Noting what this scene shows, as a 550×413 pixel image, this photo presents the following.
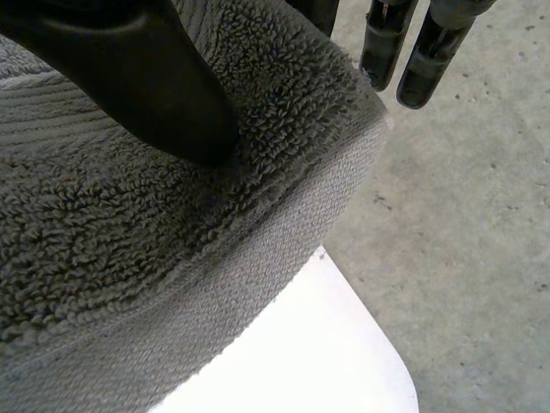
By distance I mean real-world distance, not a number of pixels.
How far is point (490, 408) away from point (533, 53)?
473 millimetres

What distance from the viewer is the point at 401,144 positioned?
20.76 inches

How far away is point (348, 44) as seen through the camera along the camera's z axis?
1.719ft

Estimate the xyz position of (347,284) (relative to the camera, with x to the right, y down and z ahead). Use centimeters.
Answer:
(10.3, 11.1, 56.4)

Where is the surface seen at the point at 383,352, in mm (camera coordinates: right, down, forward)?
(143, 191, 520)

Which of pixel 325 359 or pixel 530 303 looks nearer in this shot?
pixel 325 359

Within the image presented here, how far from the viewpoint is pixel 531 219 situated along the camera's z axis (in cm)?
50.2

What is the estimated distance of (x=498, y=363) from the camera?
0.544m

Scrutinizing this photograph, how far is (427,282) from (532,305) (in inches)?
5.13

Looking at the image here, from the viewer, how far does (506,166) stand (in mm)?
499

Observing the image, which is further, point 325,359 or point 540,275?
point 540,275

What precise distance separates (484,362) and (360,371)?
0.810 ft

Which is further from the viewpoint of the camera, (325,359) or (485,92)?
(485,92)

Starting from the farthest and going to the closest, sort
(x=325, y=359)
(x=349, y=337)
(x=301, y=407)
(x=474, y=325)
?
(x=474, y=325) > (x=349, y=337) > (x=325, y=359) > (x=301, y=407)

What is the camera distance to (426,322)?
1.836ft

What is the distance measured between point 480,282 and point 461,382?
0.150 m

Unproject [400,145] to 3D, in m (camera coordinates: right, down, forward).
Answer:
(0.169, -0.083, 0.528)

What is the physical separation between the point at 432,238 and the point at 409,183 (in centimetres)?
8.0

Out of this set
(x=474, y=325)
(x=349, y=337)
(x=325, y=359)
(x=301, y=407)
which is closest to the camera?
(x=301, y=407)

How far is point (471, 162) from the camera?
1.670 feet

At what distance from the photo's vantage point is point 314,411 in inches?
11.37

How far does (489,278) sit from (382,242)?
0.143 metres

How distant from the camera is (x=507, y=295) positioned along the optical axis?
0.526m
